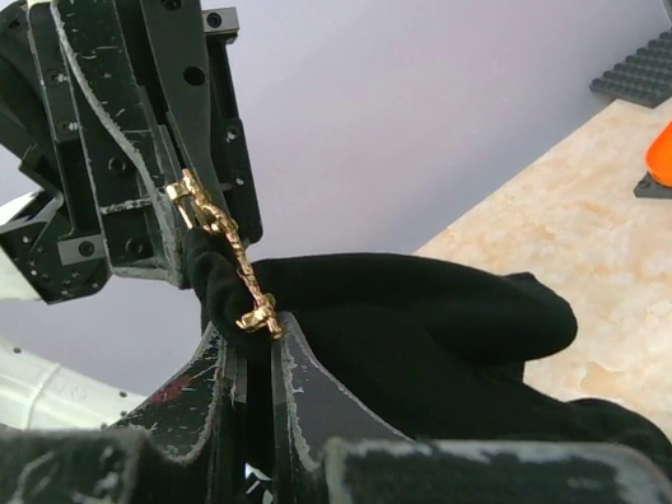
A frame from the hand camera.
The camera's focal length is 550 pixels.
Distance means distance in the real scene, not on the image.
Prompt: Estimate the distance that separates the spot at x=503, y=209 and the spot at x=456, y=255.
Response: 8.3 cm

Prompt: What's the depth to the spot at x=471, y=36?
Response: 72.5 cm

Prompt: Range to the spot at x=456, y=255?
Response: 68.5 cm

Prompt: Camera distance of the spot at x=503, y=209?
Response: 69.9 cm

